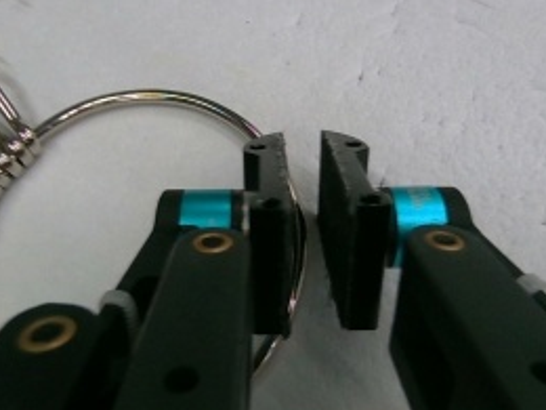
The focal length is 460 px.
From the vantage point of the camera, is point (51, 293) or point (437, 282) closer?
point (437, 282)

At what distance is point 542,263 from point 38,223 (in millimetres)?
118

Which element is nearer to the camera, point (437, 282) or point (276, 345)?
point (437, 282)

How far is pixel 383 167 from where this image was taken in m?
0.114

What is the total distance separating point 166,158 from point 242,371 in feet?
0.253

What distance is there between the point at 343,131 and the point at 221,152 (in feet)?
0.105

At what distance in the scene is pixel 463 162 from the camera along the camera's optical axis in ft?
0.370

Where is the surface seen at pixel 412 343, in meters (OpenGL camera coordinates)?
(0.021, -0.021, -0.068)

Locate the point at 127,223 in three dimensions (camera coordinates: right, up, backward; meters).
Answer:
(-0.035, -0.005, -0.109)

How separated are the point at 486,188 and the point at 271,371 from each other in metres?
0.066

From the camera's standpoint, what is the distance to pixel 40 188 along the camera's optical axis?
0.380 feet

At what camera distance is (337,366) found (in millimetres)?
90

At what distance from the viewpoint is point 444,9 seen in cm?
13.5

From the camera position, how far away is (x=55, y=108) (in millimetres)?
126

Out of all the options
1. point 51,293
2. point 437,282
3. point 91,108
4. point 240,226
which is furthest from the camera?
point 91,108

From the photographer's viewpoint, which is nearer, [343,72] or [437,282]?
[437,282]

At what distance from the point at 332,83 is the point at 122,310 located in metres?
0.088

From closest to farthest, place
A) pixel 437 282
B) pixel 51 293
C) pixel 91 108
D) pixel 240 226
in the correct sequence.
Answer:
1. pixel 437 282
2. pixel 240 226
3. pixel 51 293
4. pixel 91 108

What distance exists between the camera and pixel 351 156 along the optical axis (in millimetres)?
89

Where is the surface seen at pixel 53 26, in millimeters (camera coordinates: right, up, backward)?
(-69, 56, -141)

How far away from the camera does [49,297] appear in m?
0.103

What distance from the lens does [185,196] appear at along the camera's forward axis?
3.39 inches

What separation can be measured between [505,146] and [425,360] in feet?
0.234
